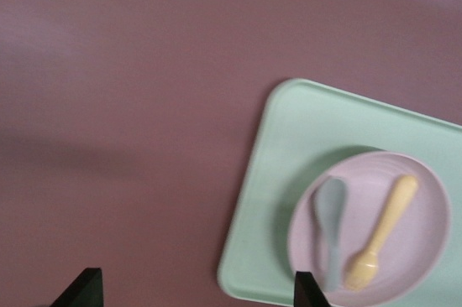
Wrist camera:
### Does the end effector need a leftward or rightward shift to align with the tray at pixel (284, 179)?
right

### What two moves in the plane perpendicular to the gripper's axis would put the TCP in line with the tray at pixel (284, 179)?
8.4 cm right, then 2.9 cm up

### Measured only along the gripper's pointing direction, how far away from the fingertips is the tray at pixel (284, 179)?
20.8 cm

